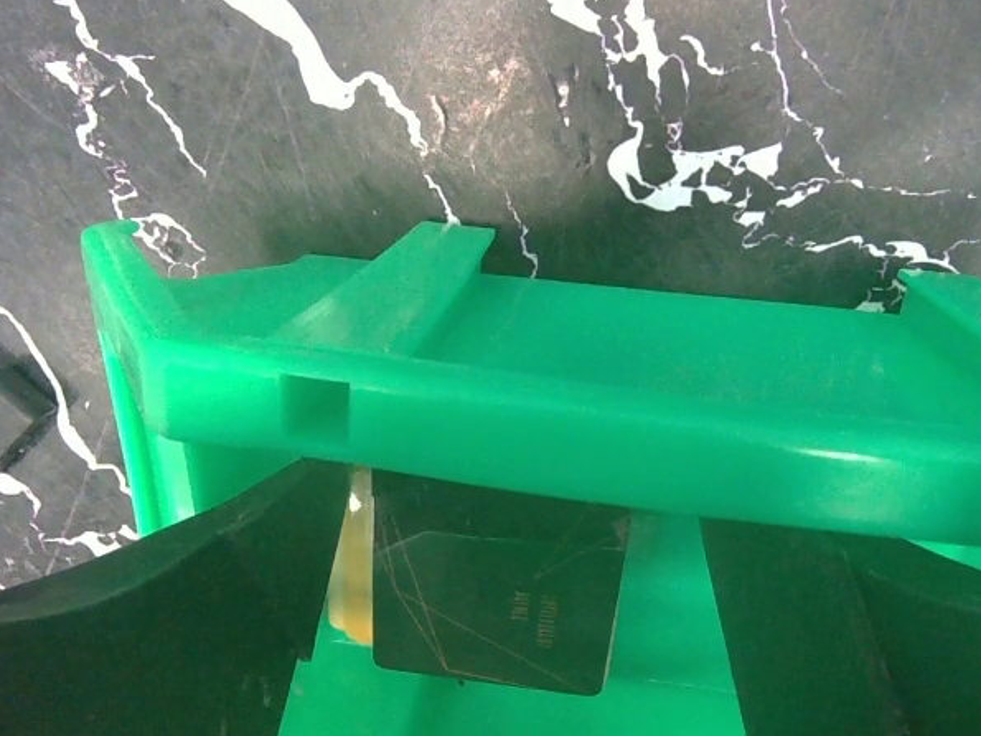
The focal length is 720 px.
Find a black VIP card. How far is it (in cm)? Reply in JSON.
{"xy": [495, 560], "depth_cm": 15.0}
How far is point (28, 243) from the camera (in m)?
0.149
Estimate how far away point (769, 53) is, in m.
0.124
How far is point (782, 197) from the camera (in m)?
0.133
